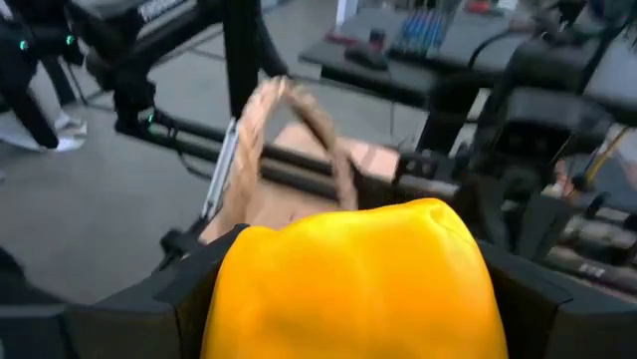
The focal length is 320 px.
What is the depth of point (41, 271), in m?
1.212
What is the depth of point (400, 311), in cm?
6.7
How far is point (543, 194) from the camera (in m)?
0.235
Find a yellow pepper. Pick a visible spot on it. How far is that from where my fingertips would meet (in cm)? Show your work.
Where the fingertips would meet: pixel (347, 238), depth ≈ 10.9 cm
Yellow pepper: pixel (356, 284), depth ≈ 6.8 cm
Ahead = object depth - fingertip depth = 6.8 - 10.9 = -4.1 cm
Right of the fingertips ≈ -0.2 cm
Down from the fingertips ≈ 0.3 cm
Distance = sqrt(ahead^2 + right^2 + down^2) = sqrt((-4.1)^2 + (-0.2)^2 + 0.3^2) = 4.1 cm
